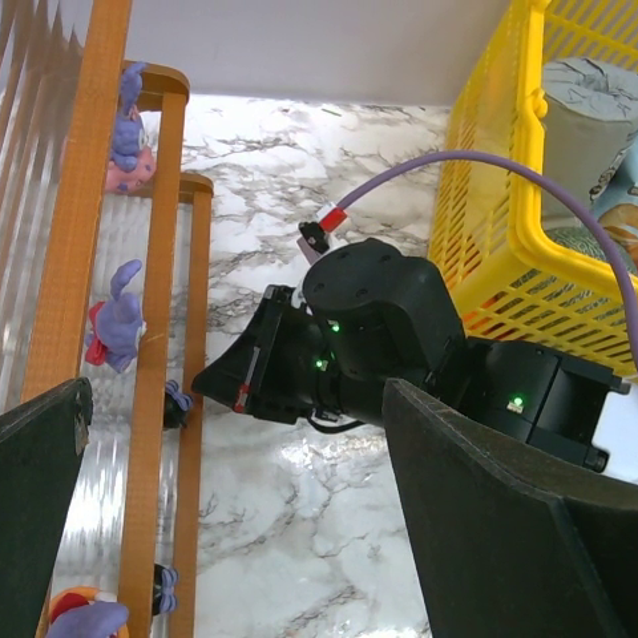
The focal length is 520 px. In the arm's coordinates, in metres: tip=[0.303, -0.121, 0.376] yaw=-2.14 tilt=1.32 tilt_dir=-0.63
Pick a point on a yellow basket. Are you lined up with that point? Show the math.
Yellow basket: pixel (521, 286)
Where the gripper would land if it went straight down: (160, 511)
Gap right in the image ≈ 0.275 m
Gap up in the image ≈ 0.165 m
Image right, in the arm's axes = (cos(yaw), sin(yaw)) = (cos(-2.14), sin(-2.14)) = (-0.539, -0.842)
Image up, in the arm's axes = (-sin(yaw), cos(yaw)) = (0.842, -0.539)
Move = gap right × image right + gap up × image up = 0.275 × (-0.539, -0.842) + 0.165 × (0.842, -0.539) = (-0.009, -0.320) m
Goal = tip + move = (0.303, -0.121) + (-0.009, -0.320) = (0.294, -0.441) m
Length of the move = √((-0.009)² + (-0.320)²) = 0.320 m
Lined up (within 0.02 m)? 0.320 ≥ 0.02, so no
